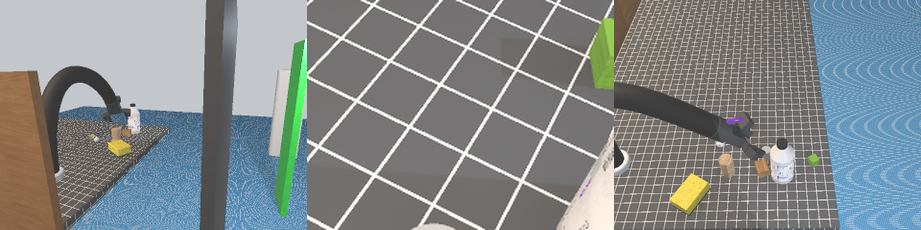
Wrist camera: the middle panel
So is point column 314, row 194 further from the camera than 40 centimetres, would you say? Return a boolean.
False

So is point column 564, row 77 further from the camera than 15 centimetres, would you say? Return a boolean.
True

So is point column 377, row 201 further from the camera than 10 centimetres, would you say? Return a boolean.
True

So is point column 572, row 136 further from the camera than 50 centimetres, would you say? Return a boolean.
False

So is point column 477, row 58 further from the camera than 60 centimetres, would you say? Return a boolean.
False

So is point column 412, row 202 further from the camera than 10 centimetres, would you say? Return a boolean.
True

